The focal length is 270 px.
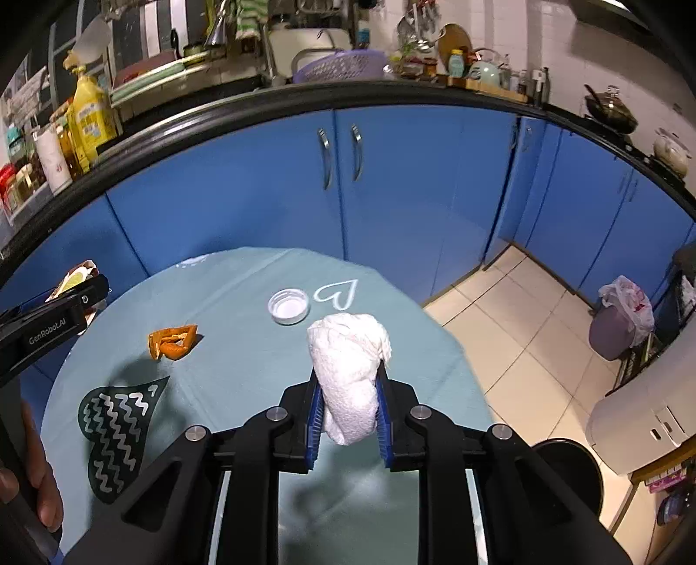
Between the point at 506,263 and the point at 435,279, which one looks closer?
the point at 435,279

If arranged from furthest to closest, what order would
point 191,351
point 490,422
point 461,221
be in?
1. point 461,221
2. point 191,351
3. point 490,422

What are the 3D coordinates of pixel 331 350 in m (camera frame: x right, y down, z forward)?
(-0.006, 0.022, 0.106)

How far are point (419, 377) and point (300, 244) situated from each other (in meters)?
0.36

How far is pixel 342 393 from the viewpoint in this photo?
100 mm

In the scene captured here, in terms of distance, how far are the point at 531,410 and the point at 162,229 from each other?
1081 mm

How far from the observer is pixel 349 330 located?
0.12 meters

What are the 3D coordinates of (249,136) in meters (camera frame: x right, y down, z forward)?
(-0.138, -0.226, 0.313)

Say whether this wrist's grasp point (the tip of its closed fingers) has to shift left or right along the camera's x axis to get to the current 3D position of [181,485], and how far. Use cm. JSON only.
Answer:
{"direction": "left", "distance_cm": 4.1}

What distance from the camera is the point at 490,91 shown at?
1.662 ft

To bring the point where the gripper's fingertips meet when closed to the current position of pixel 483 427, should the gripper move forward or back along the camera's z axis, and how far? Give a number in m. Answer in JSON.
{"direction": "forward", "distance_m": 0.044}

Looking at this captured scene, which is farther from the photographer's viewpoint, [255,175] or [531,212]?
[531,212]

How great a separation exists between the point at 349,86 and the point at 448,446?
48.6 centimetres

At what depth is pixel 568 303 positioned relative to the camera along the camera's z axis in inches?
38.61

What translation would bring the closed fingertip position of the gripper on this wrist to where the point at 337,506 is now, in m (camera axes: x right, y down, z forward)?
(-0.008, 0.108, 0.012)

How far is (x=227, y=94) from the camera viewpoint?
0.58m

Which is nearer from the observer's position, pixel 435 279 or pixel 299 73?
pixel 299 73

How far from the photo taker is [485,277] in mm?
1120

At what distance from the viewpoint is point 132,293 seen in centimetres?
31.0

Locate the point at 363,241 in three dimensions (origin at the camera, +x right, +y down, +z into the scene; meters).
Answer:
(0.035, -0.121, 0.588)

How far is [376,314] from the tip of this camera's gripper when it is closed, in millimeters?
135

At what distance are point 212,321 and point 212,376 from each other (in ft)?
0.22

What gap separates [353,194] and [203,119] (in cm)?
30.8

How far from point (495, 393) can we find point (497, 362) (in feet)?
0.40

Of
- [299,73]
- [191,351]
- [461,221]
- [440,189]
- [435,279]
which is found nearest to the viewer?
[191,351]

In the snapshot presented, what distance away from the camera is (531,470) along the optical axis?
1.82 inches

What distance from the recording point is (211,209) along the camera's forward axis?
0.35 m
